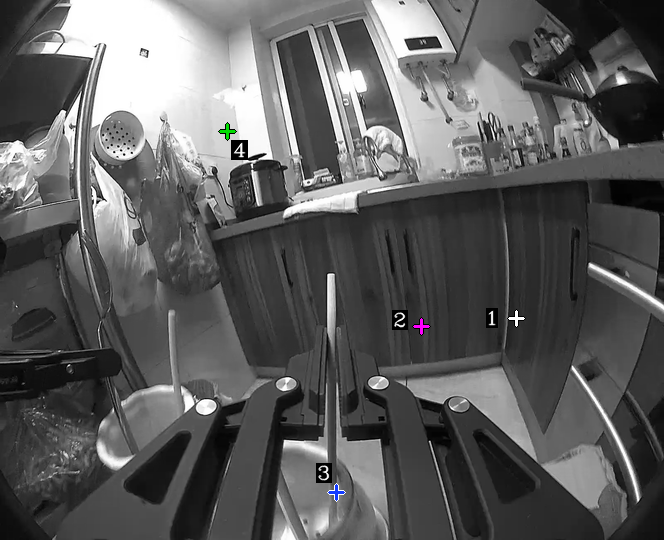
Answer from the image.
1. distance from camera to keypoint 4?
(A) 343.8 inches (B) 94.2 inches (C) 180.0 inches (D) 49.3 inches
(D) 49.3 inches
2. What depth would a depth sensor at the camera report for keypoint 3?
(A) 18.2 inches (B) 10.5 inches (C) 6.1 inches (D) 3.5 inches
(D) 3.5 inches
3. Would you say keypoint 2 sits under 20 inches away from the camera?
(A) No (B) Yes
(A) No
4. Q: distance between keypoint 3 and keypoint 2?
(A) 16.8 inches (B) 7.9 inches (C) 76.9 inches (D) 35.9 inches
(D) 35.9 inches
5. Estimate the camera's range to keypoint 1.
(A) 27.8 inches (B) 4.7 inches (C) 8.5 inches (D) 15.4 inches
(A) 27.8 inches
